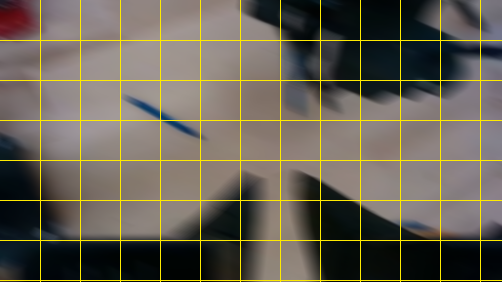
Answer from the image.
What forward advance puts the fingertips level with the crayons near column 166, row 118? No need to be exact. 20 cm
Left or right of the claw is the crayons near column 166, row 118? left
